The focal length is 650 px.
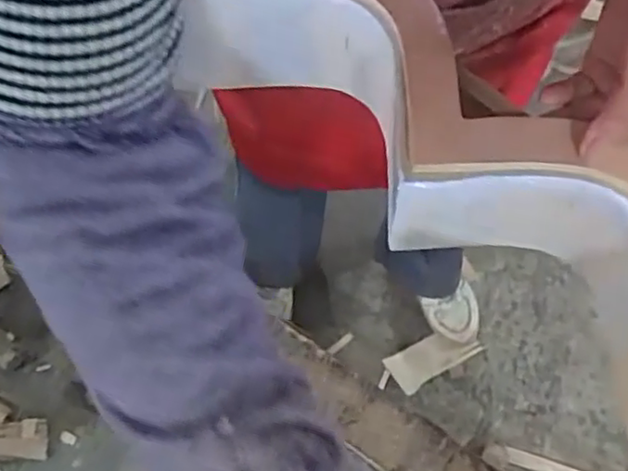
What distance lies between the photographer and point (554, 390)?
1.211m

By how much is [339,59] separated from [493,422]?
886 millimetres

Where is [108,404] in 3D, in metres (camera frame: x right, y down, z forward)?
(-0.088, 0.073, 0.282)

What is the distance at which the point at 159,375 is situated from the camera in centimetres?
26.2

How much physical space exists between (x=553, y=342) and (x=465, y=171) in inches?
37.84

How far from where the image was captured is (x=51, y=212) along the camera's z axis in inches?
10.13

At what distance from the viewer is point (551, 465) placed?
1.160m

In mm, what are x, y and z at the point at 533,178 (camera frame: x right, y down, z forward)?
(132, -34, 387)

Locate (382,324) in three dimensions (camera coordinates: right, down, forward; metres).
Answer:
(0.133, 0.171, 1.257)

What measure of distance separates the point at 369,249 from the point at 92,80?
41.97 inches

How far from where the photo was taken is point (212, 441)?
0.846 ft

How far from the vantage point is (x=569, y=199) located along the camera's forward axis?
0.413m

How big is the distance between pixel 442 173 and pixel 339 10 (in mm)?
169

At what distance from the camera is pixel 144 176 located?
27.0 cm

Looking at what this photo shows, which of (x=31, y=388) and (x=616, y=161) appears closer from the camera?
(x=616, y=161)

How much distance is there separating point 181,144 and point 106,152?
0.035 meters

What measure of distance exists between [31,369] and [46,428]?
11.8cm

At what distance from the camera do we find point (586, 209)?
41.7 centimetres

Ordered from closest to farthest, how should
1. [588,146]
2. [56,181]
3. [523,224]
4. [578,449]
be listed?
[56,181] → [588,146] → [523,224] → [578,449]

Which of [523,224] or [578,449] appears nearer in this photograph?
[523,224]

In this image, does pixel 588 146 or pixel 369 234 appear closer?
pixel 588 146

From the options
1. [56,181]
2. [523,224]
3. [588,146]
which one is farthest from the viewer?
[523,224]

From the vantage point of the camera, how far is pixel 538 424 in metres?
1.190
